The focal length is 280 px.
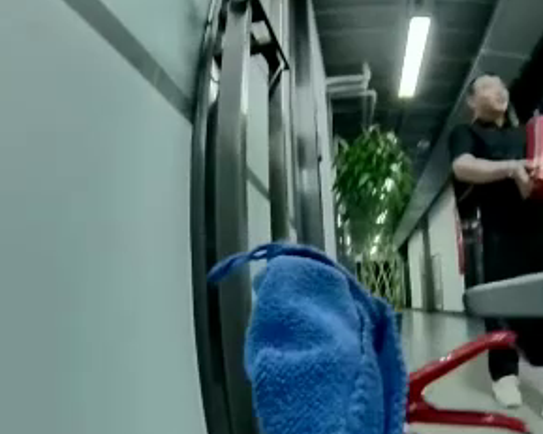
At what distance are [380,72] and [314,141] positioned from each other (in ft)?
9.446

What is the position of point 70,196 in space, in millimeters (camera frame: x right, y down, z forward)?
(-186, -29, 254)

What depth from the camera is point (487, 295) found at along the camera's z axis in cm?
17.5

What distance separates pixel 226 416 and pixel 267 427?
0.345 meters

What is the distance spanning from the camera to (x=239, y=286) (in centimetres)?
36.9

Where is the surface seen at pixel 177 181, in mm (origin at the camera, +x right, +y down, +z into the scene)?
(-138, -55, 435)

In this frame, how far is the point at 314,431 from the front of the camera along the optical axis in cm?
6.9

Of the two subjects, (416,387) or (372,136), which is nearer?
(416,387)

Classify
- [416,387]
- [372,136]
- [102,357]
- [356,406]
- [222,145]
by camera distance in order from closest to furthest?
[356,406], [416,387], [102,357], [222,145], [372,136]

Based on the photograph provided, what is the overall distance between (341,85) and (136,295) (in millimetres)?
3602

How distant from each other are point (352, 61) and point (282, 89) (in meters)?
3.323

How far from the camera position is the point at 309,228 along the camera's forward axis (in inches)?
52.39

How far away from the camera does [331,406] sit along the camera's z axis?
2.80 inches

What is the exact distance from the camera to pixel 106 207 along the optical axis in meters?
0.295

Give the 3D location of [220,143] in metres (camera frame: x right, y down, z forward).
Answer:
(-0.076, -0.111, 0.448)

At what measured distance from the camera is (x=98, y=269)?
0.266 m

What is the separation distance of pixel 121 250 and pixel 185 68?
0.348 m

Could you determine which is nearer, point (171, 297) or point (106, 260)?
point (106, 260)

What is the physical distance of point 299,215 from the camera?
132.2 centimetres

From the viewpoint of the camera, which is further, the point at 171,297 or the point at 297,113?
the point at 297,113

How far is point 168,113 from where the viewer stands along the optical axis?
1.430 feet

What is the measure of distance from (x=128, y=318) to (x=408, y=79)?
3.947 metres

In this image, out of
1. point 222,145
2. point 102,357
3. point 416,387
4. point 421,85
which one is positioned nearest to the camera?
point 416,387
